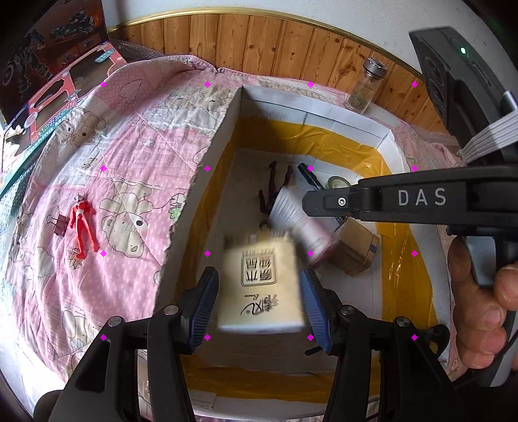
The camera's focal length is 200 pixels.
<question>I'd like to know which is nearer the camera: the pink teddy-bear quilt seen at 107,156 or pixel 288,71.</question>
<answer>The pink teddy-bear quilt seen at 107,156.</answer>
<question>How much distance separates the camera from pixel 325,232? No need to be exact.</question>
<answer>15 cm.</answer>
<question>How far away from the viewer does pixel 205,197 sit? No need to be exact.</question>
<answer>16 cm.</answer>
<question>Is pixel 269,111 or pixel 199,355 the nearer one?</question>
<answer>Pixel 199,355.</answer>
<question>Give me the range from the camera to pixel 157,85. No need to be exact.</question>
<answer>39 cm.</answer>
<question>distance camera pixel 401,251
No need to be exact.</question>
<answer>19 cm.</answer>
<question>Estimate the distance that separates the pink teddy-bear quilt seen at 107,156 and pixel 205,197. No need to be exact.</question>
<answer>28 cm.</answer>
